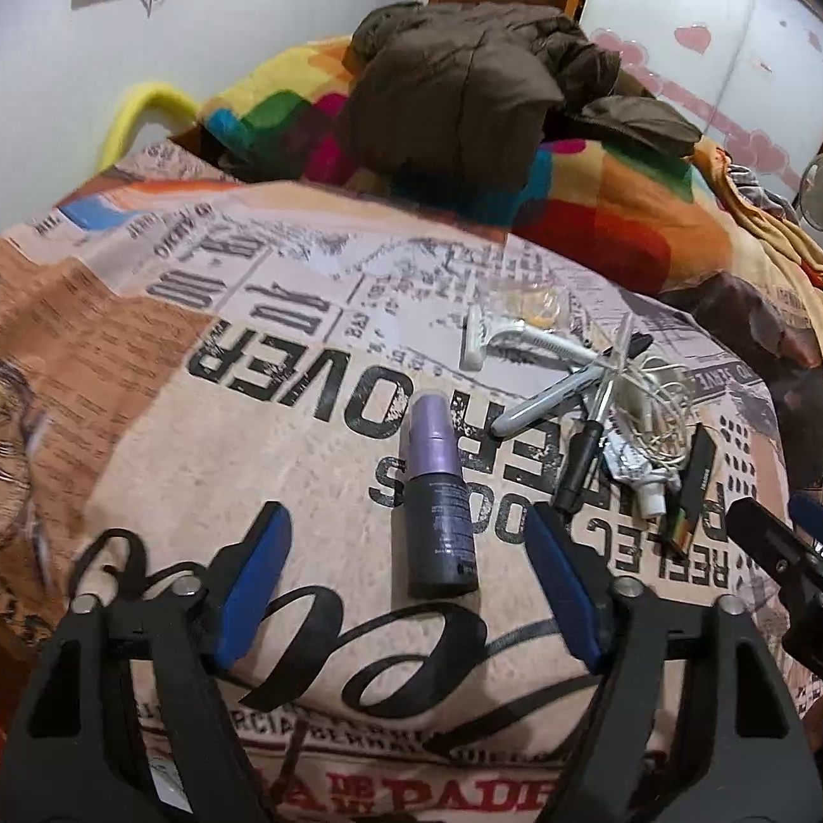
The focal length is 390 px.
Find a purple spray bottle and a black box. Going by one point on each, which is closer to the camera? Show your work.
Purple spray bottle: at (437, 507), depth ≈ 13.5 cm
Black box: at (695, 482), depth ≈ 16.5 cm
Depths: 13.5 < 16.5
Closer: purple spray bottle
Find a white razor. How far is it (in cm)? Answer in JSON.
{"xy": [556, 345], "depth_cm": 20.9}
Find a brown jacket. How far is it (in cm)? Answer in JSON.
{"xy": [470, 89], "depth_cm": 22.4}
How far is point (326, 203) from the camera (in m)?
0.30
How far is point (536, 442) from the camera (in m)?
0.18
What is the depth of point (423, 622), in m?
0.13
